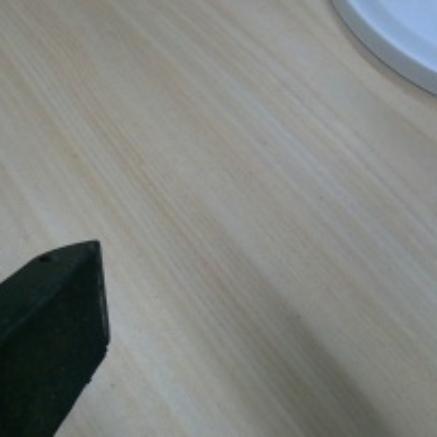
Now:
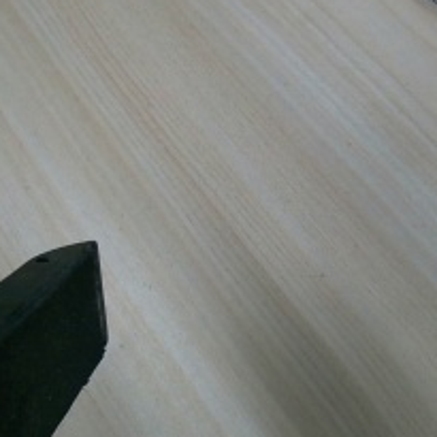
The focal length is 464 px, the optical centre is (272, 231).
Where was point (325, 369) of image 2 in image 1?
[300, 404]
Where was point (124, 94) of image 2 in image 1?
[119, 152]
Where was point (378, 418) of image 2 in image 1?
out of view
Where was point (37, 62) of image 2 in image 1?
[39, 123]
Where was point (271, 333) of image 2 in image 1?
[251, 371]
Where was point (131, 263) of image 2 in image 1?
[122, 307]
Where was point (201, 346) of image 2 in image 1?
[186, 384]
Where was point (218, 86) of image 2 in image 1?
[204, 145]
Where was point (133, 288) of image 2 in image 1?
[124, 331]
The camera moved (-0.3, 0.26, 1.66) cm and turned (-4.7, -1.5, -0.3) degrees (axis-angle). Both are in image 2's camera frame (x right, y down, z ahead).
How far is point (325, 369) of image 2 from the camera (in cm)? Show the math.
Same point in image 1: (300, 404)
Lens distortion: small
Without the rotation = (300, 404) rotated by (4.7, 1.5, 0.3) degrees = (311, 362)
Parallax in x = 311 - 325 = -14 px
Pixels from centre = 311 - 272 = 39 px
Depth = (focal length * move right - pixels from centre * move ahead) / parallax = (464 * (-0.3) - 39 * 1.66) / (-14) = (-139.2 - 64.74) / (-14) = -203.94 / (-14) = 14.6 cm
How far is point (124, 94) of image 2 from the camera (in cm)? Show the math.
Same point in image 1: (119, 152)
Lens distortion: small
Without the rotation = (119, 152) rotated by (4.7, 1.5, 0.3) degrees = (130, 112)
Parallax in y = 112 - 94 = 18 px
Pixels from centre = 112 - 231 = -119 px
Depth = (focal length * move down - pixels from centre * move ahead) / parallax = (464 * 0.26 - (-119) * 1.66) / 18 = (120.64 - (-197.54)) / 18 = 318.18 / 18 = 17.7 cm
